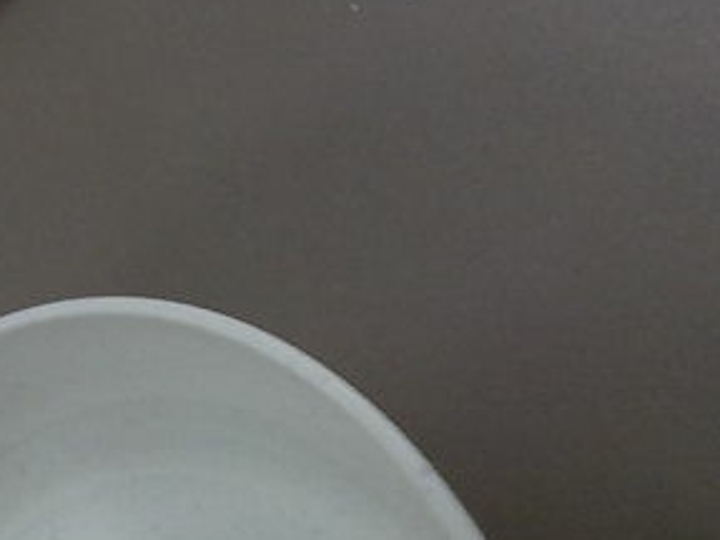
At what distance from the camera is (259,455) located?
0.20 m

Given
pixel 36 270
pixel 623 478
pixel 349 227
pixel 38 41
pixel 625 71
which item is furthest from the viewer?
pixel 38 41

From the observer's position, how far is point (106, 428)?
0.700 feet

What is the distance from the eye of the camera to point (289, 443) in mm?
195

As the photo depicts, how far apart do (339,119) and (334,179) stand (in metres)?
0.01

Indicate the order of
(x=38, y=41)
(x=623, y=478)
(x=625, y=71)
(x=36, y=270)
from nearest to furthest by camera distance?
(x=623, y=478) → (x=625, y=71) → (x=36, y=270) → (x=38, y=41)

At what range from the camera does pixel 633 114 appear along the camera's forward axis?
0.739 ft

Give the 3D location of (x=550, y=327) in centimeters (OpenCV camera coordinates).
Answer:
(3.6, 1.1, 22.0)

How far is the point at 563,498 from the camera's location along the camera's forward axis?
208mm

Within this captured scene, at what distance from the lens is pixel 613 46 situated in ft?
0.76

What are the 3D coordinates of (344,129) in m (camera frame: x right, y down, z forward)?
(-0.003, -0.031, 0.260)

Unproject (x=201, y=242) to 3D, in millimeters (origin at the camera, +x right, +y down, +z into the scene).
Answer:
(-35, -6, 270)

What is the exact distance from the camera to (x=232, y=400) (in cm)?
20.0

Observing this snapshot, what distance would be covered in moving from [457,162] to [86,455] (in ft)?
0.30

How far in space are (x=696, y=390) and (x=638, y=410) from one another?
0.037ft

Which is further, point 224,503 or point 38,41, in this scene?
point 38,41

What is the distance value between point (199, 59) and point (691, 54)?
0.12 m

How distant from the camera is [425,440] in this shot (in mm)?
226

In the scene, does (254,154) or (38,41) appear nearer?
(254,154)

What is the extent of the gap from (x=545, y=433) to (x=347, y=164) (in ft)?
0.26

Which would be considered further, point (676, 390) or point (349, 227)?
point (349, 227)

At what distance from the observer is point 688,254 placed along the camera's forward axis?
0.690ft
